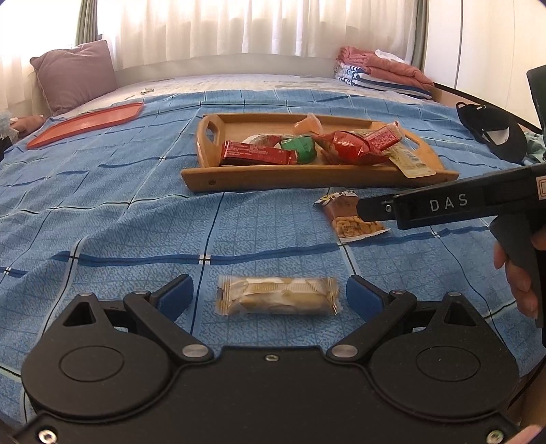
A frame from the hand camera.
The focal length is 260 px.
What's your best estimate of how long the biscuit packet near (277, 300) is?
roughly 3.0 inches
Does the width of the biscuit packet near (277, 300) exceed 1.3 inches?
no
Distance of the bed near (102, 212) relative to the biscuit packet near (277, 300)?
roughly 8.0 inches
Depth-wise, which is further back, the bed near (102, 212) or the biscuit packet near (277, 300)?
the bed
